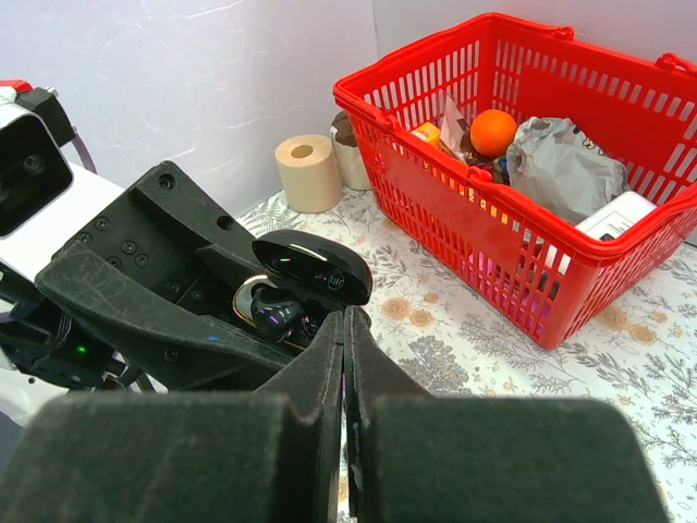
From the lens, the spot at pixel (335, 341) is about 11.2 centimetres away.
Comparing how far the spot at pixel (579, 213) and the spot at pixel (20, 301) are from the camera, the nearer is the spot at pixel (20, 301).
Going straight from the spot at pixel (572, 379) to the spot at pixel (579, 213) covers 21.4 centimetres.
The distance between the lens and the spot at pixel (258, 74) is 76.6 centimetres.
